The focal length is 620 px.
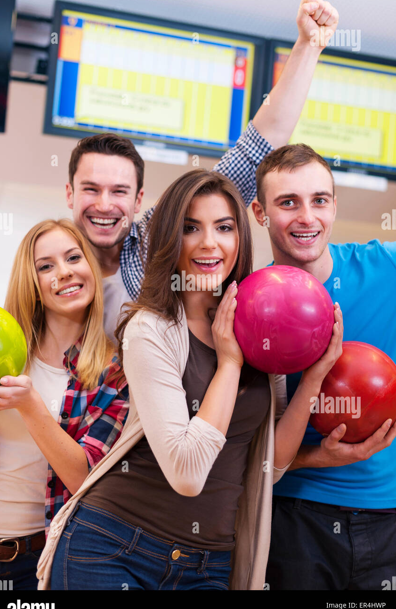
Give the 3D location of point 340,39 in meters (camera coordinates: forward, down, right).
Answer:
(3.05, -1.31, 0.70)

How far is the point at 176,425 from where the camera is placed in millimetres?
1430

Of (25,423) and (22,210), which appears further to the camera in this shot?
(22,210)

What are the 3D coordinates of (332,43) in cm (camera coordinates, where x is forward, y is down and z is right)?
(303, -128, 66)

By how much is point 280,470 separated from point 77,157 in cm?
149

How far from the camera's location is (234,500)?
1611 mm

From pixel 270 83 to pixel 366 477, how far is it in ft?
6.28

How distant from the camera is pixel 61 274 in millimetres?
2052

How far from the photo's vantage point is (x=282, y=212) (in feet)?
6.27

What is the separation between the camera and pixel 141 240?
2.22 meters

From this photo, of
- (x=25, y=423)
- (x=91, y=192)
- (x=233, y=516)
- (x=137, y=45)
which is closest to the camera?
(x=233, y=516)

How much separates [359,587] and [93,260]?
4.42 feet

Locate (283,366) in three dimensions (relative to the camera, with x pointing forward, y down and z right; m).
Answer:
(1.59, 0.16, 0.22)

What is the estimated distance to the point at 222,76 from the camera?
291 cm

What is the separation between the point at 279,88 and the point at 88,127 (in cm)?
98

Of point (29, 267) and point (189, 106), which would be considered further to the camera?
point (189, 106)

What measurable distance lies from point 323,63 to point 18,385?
7.26ft

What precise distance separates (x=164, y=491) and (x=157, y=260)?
59cm

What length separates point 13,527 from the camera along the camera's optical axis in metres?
1.88

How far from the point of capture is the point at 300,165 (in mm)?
1911

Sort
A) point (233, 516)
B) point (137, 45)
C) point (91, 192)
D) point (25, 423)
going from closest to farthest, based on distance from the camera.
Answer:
point (233, 516) < point (25, 423) < point (91, 192) < point (137, 45)

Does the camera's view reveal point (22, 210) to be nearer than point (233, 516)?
No

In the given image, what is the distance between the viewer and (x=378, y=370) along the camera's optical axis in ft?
5.42
